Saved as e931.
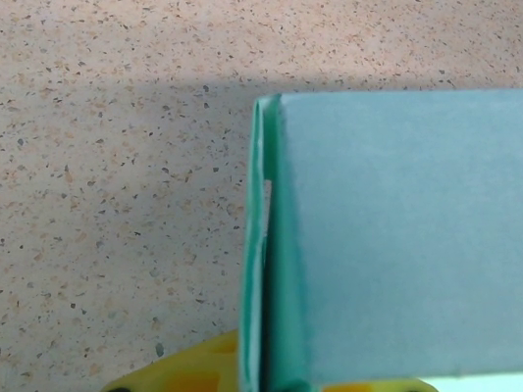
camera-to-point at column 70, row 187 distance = 18.2 cm
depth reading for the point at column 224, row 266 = 18.2 cm
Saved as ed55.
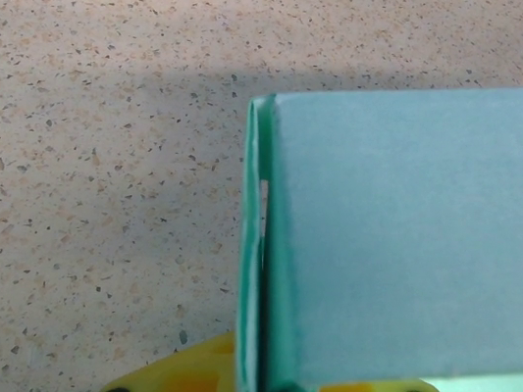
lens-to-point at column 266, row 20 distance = 24.3 cm
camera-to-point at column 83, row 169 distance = 18.0 cm
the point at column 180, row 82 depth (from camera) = 21.0 cm
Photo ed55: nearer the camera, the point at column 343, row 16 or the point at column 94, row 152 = The point at column 94, row 152
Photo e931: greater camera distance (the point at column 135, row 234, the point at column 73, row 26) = The point at column 73, row 26
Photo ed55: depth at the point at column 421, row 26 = 27.6 cm
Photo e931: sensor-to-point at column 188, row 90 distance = 21.9 cm
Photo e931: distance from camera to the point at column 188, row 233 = 18.5 cm
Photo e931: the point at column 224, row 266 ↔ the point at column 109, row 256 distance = 5.3 cm
